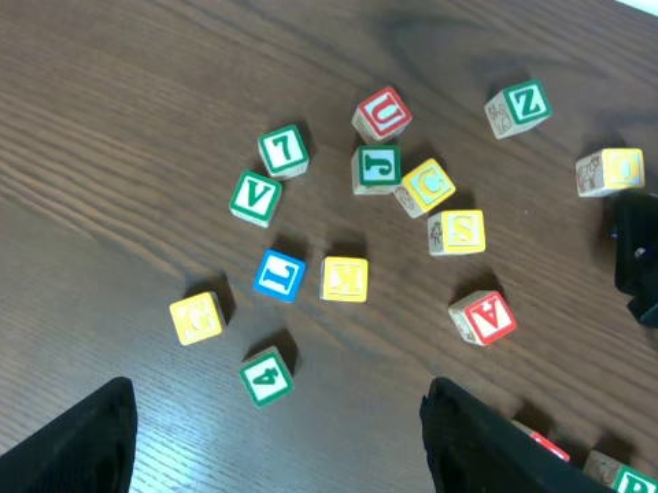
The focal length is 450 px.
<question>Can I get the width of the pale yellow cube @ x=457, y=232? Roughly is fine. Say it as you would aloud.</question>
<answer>Four centimetres</answer>
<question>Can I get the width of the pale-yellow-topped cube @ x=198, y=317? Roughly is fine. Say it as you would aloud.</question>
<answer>Three centimetres</answer>
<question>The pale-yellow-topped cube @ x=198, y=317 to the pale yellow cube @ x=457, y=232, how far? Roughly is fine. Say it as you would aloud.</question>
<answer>Nineteen centimetres</answer>
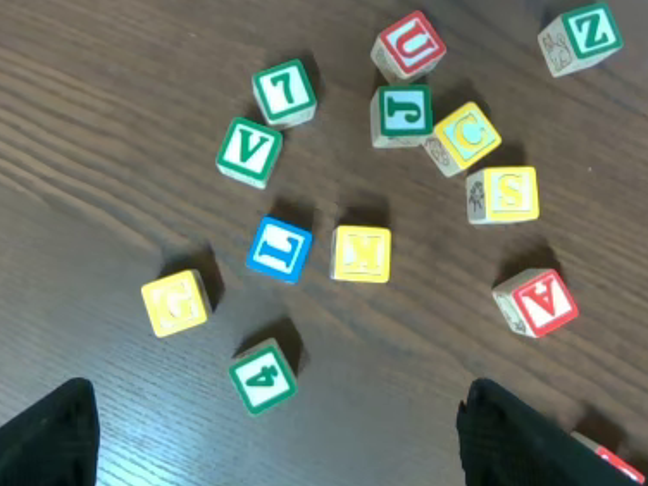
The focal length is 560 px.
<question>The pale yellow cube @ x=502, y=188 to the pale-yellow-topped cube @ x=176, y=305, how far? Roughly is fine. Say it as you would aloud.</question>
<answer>Nineteen centimetres</answer>
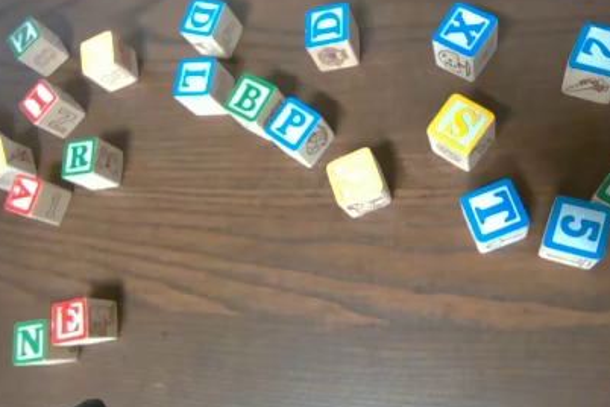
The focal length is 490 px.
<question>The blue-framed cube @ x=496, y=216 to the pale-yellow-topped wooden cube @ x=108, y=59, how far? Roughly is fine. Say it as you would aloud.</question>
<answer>Thirty-two centimetres</answer>
